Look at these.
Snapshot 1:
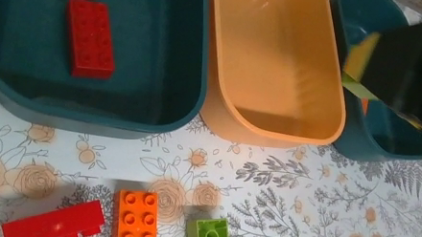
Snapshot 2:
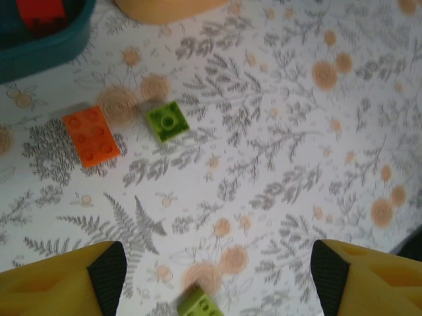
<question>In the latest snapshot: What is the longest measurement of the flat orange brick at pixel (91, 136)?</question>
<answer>5 centimeters</answer>
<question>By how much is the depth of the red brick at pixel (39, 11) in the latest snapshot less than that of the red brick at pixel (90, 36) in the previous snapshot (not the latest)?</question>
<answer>11 centimeters</answer>
